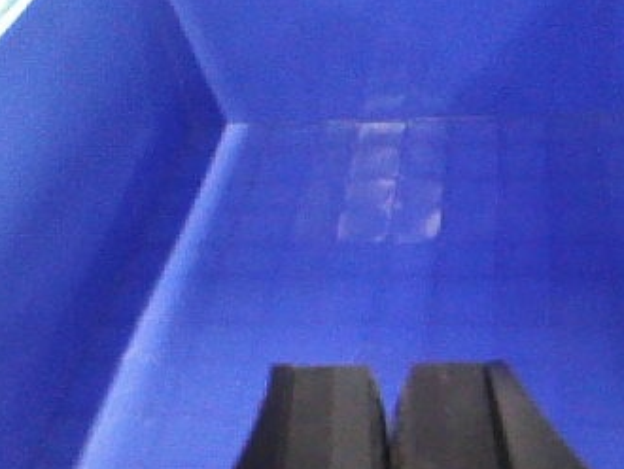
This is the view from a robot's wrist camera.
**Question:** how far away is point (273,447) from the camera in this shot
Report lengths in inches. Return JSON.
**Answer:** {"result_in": 3.8}

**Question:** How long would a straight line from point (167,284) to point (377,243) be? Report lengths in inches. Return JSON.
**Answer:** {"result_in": 4.8}

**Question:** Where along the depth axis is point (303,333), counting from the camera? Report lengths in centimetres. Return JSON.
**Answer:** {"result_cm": 49.6}

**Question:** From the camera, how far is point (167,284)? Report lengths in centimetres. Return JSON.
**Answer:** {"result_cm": 54.0}

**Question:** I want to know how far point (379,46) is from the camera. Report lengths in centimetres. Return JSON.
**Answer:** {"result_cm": 59.6}

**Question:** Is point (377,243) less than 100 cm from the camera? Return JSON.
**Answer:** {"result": true}

